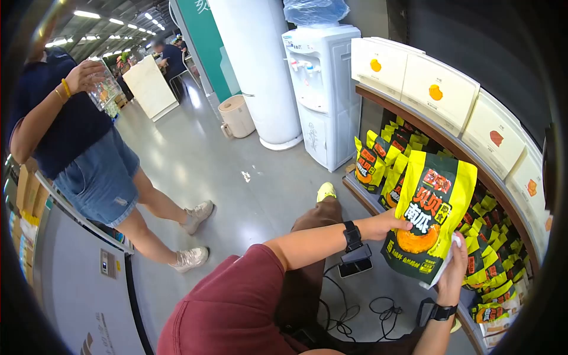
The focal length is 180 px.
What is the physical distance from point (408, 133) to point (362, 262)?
25.54 inches

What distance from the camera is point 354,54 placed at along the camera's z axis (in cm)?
45.3

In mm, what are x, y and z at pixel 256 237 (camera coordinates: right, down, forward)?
(-130, 364, 929)

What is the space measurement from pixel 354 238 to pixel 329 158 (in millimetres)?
683

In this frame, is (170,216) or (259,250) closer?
(259,250)

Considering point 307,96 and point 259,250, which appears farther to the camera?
point 307,96

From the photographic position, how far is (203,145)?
171.2cm

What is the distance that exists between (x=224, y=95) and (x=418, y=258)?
169.6cm

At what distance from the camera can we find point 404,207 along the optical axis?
1.073 ft

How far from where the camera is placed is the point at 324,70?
2.026 ft

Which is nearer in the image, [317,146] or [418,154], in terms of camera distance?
[418,154]

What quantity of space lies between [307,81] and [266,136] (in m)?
0.56

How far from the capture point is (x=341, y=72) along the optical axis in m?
0.63

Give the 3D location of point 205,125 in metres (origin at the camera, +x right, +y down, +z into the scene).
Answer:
(-0.872, -0.517, 1.962)

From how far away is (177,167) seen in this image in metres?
1.66

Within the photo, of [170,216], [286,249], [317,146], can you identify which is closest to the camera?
[286,249]

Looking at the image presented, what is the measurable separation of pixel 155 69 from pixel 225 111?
1656mm

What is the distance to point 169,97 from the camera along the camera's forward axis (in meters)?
2.18

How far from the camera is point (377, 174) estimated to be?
2.285ft

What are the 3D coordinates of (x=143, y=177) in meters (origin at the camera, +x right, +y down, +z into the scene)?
(-0.650, 0.038, 0.687)

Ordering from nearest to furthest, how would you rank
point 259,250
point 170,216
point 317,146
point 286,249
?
point 259,250 < point 286,249 < point 170,216 < point 317,146

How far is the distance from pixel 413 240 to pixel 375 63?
472mm

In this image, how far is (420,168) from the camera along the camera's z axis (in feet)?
0.99
